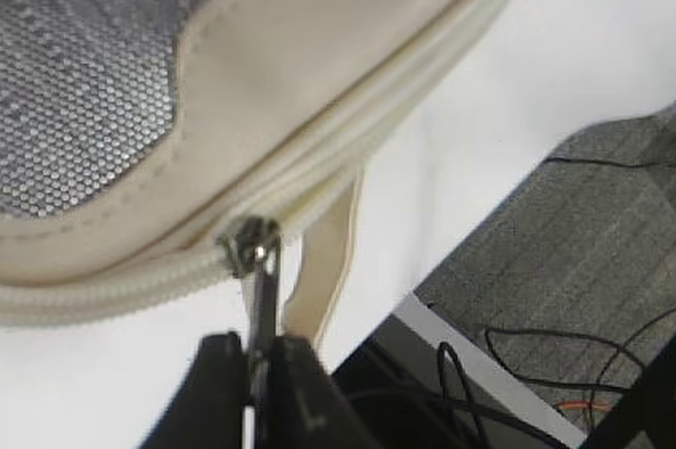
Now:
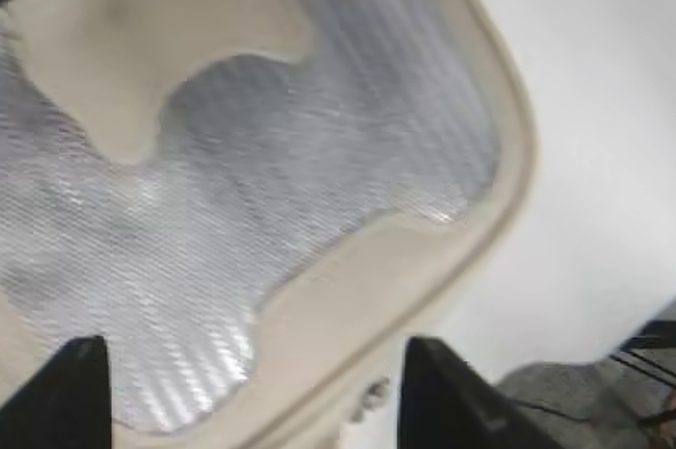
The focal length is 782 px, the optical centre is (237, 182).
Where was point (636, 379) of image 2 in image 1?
out of view
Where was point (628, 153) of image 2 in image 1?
out of view
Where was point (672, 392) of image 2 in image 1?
out of view
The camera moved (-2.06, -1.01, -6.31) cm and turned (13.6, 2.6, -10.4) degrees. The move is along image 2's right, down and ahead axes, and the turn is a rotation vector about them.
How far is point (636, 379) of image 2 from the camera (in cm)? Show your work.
In image 1: out of view, so can't triangulate
Estimated depth ≈ 179.2 cm
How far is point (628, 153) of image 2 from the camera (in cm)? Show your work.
In image 1: out of view, so can't triangulate
Estimated depth ≈ 43.6 cm
